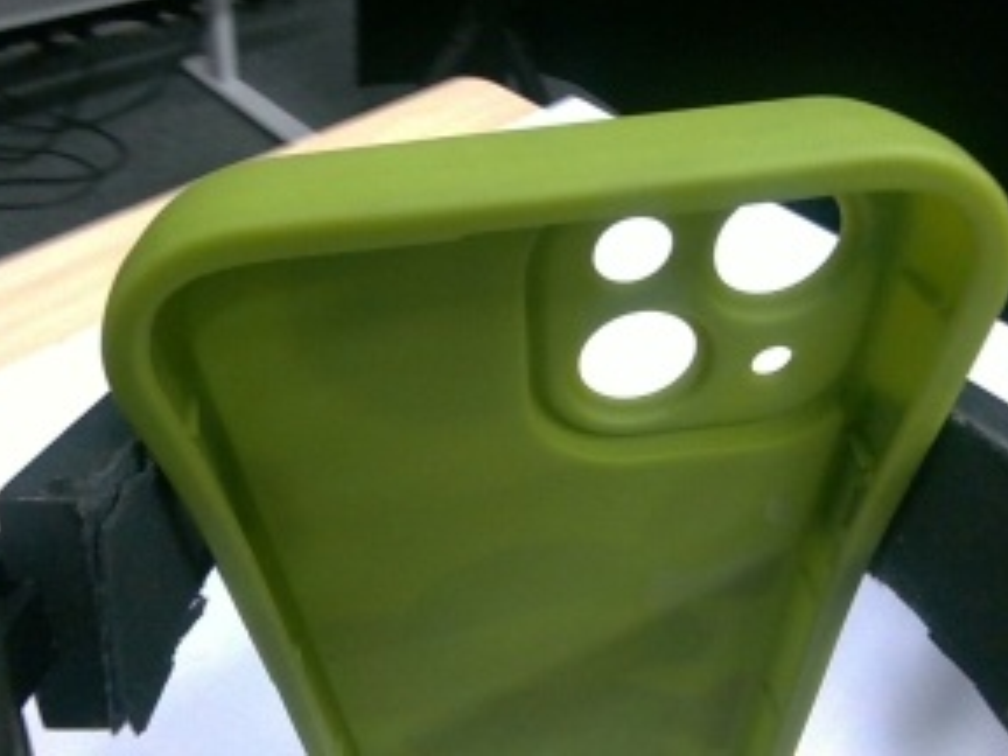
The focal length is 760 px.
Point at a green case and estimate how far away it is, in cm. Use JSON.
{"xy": [498, 495], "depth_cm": 8.4}
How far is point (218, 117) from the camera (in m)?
1.715
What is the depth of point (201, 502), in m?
0.072
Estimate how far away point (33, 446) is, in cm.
30.5
